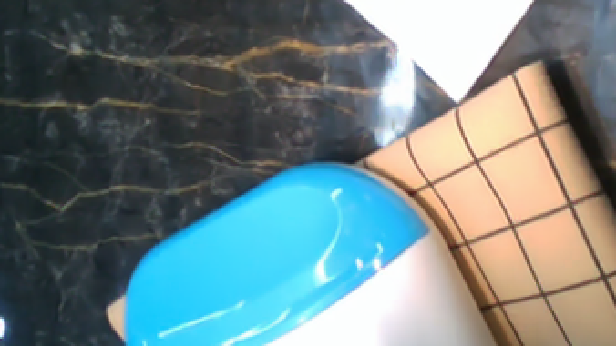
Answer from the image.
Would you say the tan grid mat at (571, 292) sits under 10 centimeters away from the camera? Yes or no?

No

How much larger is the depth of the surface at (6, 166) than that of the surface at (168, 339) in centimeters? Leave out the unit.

8.9

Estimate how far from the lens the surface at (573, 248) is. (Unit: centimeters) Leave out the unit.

23.7

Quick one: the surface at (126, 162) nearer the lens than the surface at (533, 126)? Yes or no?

No

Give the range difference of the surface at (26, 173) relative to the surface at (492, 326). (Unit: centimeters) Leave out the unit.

12.9

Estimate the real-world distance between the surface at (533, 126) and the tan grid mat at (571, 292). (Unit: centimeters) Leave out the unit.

5.2

